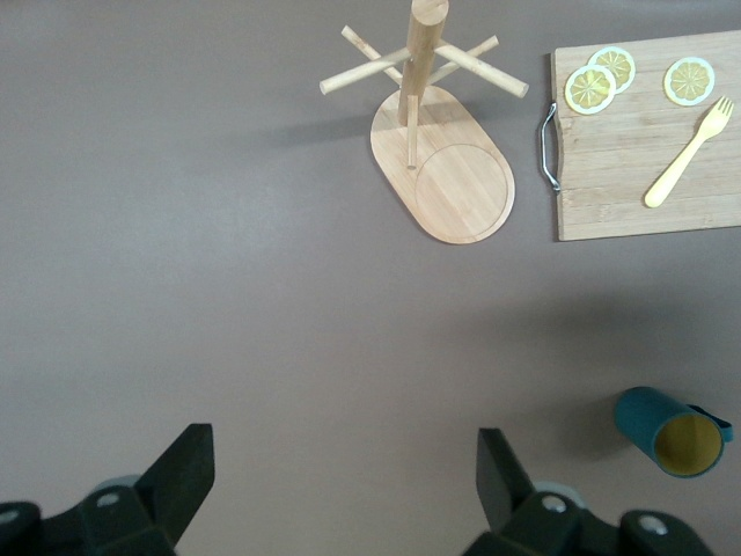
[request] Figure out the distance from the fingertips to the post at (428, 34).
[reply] 27.7 centimetres.
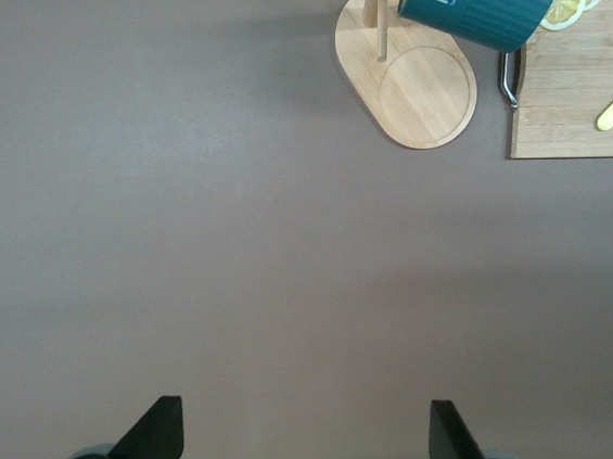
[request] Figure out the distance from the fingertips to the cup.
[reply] 31.2 centimetres.
